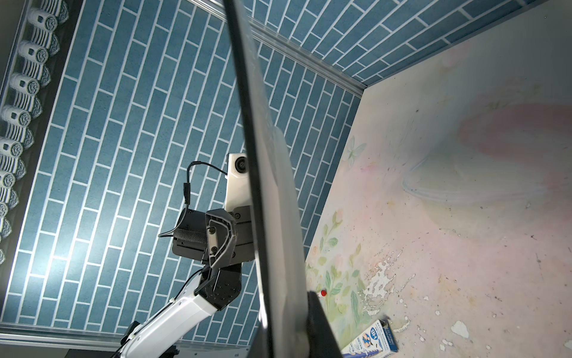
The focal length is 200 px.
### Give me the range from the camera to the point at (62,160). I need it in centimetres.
Approx. 56.0 centimetres.

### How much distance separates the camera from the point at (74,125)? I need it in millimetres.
Approx. 557 millimetres.

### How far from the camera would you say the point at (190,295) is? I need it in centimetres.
Approx. 32.5 centimetres.

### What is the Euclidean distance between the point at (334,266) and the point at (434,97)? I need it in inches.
Approx. 17.9 inches.

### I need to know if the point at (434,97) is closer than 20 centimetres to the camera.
No.

